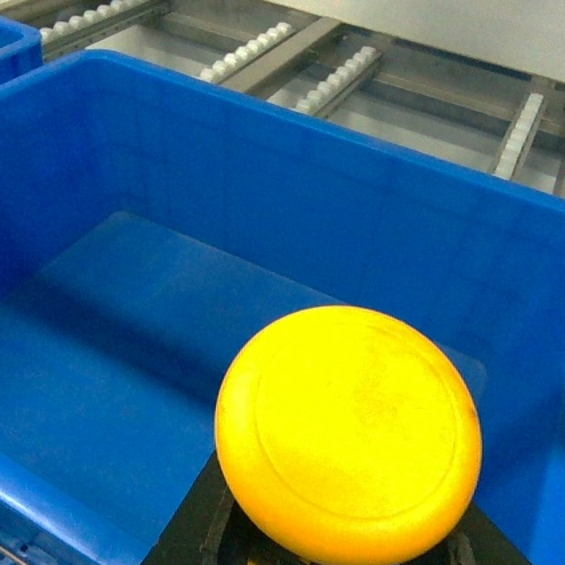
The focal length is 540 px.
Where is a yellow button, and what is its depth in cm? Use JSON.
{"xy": [349, 440], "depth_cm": 6.9}
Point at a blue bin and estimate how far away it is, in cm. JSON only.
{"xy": [63, 252], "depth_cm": 50.6}
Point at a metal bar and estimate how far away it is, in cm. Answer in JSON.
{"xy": [255, 79], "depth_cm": 76.9}
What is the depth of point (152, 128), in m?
0.458
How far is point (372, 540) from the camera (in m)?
0.064
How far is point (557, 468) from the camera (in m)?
0.218
